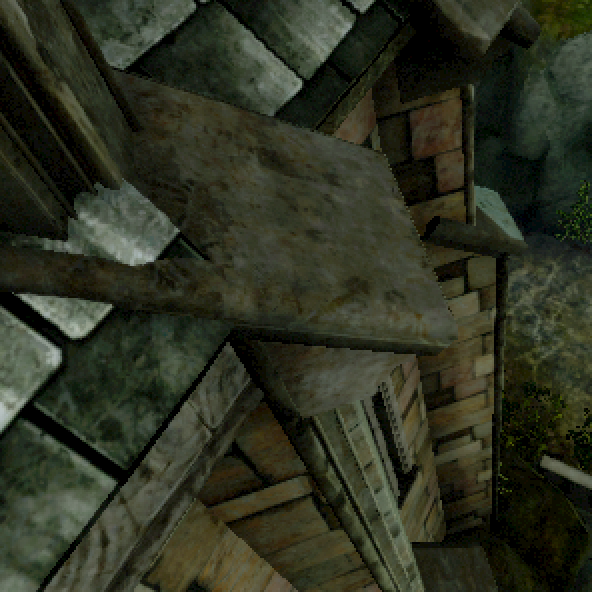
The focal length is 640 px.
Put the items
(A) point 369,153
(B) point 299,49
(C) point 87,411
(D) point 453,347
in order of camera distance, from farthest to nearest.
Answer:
(D) point 453,347 > (B) point 299,49 > (A) point 369,153 > (C) point 87,411

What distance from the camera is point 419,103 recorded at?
3818mm

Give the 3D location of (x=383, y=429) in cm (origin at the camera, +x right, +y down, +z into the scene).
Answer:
(91, 128, 663)

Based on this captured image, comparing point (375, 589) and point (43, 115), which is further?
point (375, 589)

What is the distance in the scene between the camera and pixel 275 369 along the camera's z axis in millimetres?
2139

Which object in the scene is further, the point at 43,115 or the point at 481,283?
the point at 481,283

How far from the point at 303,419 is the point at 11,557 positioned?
1.12 m

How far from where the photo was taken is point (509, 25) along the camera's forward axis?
3318mm

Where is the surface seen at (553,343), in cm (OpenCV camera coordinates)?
(671, 121, 1620)

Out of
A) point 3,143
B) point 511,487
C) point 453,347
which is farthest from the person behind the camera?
point 511,487

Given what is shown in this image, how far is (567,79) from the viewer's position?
13.9 metres

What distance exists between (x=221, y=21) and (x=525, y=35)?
6.05 feet

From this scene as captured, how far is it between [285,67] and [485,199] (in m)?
3.09

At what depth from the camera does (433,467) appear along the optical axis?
8.95 metres

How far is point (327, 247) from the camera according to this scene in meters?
2.03

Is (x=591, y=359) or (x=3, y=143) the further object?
(x=591, y=359)

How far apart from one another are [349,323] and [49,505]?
83 centimetres

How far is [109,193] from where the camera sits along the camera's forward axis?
1.63 meters

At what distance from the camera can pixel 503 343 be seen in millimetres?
6554

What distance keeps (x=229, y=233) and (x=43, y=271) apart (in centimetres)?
50

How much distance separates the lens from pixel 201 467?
2.11 m

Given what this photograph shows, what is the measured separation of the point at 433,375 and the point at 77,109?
5.89m

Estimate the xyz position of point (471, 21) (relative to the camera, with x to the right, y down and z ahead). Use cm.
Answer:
(89, -141, 301)
